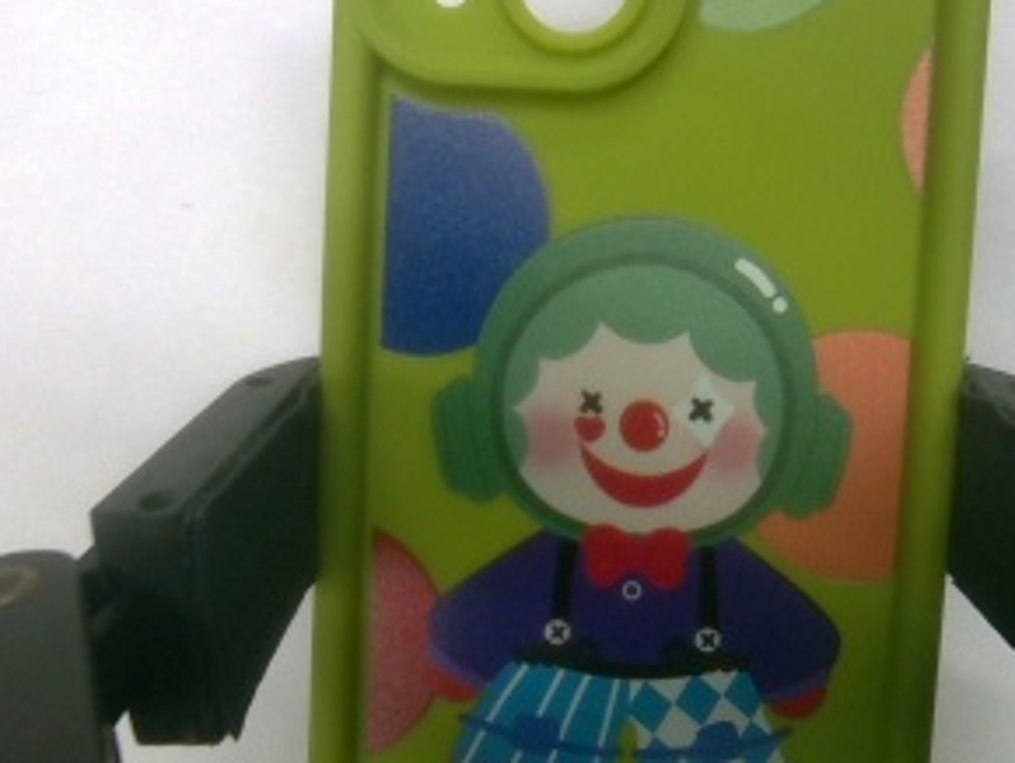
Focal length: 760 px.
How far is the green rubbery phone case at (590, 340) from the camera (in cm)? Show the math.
Physical span ≈ 6.7 cm
Opposite edges: (327, 333), (960, 351)
Span in the image = √((960 − 327)² + (351 − 333)²) = 633 px
Depth = focal length × physical span / span in the image = 760 × 6.7 / 633 = 8.0 cm
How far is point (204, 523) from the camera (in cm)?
5.8
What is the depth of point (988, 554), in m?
0.077
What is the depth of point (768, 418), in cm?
7.9
